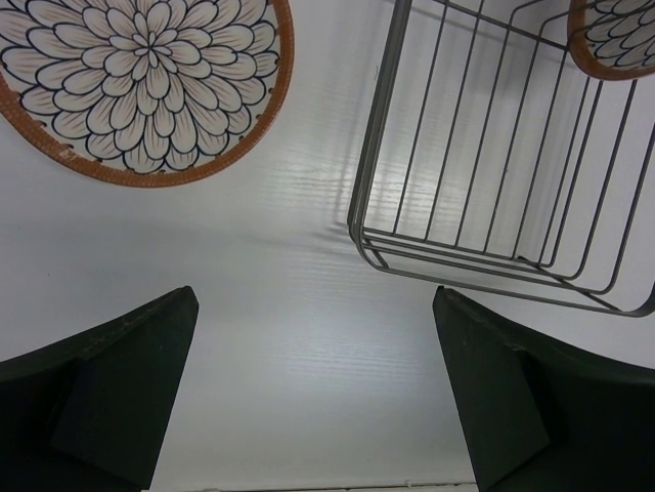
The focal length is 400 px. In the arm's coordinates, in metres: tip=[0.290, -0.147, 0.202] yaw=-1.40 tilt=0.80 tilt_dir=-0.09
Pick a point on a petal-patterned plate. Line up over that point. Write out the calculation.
Petal-patterned plate: pixel (139, 92)
Spot straight below the gripper: (262, 245)
Offset right in the image ≈ -0.088 m
Offset up in the image ≈ 0.117 m
Image right, in the arm's axes = (cos(yaw), sin(yaw)) = (cos(-1.40), sin(-1.40)) = (0.170, -0.985)
Image up, in the arm's axes = (-sin(yaw), cos(yaw)) = (0.985, 0.170)
Move = offset right · image right + offset up · image up = -0.088 · (0.170, -0.985) + 0.117 · (0.985, 0.170) = (0.100, 0.107) m
Goal = tip + move = (0.290, -0.147) + (0.100, 0.107) = (0.390, -0.040) m
Length of the move = √(0.100² + 0.107²) = 0.146 m
Lined up before the move (within 0.02 m)? 0.146 ≥ 0.02, so no
